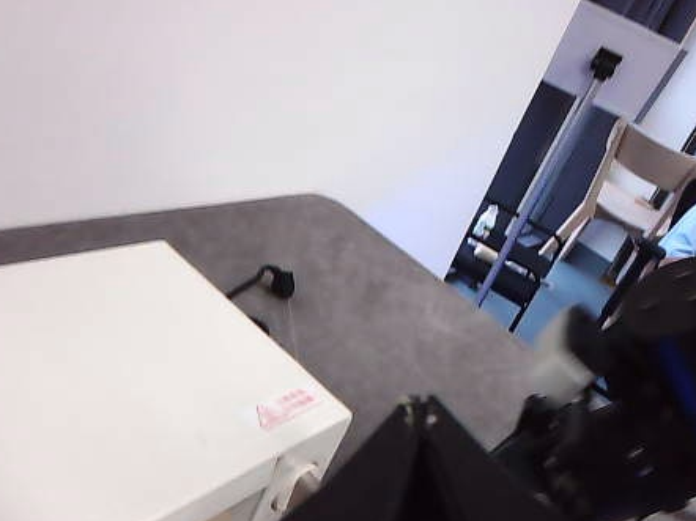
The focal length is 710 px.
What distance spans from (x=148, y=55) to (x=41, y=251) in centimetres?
23.8

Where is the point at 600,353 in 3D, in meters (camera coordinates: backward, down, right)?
(-0.332, 0.045, 0.121)

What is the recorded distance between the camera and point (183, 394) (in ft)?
1.370

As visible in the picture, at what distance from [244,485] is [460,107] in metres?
1.053

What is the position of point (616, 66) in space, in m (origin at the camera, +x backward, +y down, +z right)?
(-1.567, -0.436, 0.601)

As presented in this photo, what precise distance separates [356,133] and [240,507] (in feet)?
2.699

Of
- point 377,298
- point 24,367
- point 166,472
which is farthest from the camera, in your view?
point 377,298

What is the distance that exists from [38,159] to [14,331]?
1.381 ft

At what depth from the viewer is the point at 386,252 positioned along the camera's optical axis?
1.087 metres

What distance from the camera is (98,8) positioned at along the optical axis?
0.733 metres

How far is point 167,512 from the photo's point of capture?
34.8cm

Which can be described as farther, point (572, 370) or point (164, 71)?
point (164, 71)

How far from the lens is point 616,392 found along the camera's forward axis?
0.326m

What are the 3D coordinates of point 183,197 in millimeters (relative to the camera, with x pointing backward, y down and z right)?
(-978, -83, -216)

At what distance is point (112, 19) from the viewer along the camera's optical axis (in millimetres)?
751

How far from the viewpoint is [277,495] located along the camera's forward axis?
0.439 m

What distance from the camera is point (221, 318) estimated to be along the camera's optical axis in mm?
489

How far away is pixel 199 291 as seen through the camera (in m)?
0.508

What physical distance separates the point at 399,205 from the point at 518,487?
51.33 inches

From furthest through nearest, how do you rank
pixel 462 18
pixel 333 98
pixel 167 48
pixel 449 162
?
pixel 449 162
pixel 462 18
pixel 333 98
pixel 167 48

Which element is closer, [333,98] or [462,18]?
[333,98]

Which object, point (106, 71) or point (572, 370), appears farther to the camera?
point (106, 71)

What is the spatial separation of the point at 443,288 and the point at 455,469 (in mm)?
970
